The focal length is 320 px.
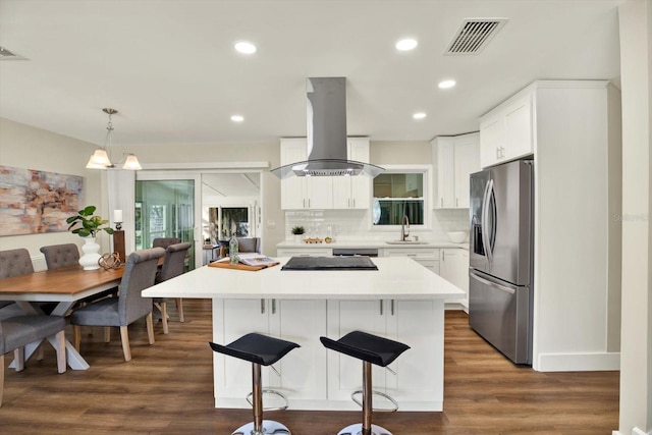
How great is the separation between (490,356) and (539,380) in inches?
17.6

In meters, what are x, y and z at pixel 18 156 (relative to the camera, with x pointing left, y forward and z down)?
(3.74, 3.87, -0.74)

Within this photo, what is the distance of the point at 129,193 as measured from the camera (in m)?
5.11

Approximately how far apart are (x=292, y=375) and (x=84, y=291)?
1822mm

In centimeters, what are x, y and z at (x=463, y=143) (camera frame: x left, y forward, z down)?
(-192, 445, -104)

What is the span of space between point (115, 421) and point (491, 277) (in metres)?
3.22

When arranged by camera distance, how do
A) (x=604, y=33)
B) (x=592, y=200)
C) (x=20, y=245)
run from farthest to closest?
(x=20, y=245)
(x=592, y=200)
(x=604, y=33)

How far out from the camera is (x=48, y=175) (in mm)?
4227

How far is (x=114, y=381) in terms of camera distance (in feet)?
8.21

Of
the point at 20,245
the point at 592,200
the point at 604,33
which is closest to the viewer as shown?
the point at 604,33

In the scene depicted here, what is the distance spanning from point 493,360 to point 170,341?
3132mm

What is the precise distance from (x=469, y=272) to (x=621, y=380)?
1.85m

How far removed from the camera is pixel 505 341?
286 cm

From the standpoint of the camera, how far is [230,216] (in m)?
5.83

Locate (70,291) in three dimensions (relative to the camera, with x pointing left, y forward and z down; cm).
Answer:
(191, 238, 56)

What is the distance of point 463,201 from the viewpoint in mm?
4477

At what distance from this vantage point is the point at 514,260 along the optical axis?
2.73 meters

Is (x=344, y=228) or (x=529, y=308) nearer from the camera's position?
(x=529, y=308)

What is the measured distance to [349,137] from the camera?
4562mm

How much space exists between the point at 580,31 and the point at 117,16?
2.80m

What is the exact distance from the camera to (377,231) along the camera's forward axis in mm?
4918

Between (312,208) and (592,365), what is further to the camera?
(312,208)

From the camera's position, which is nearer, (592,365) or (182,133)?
(592,365)
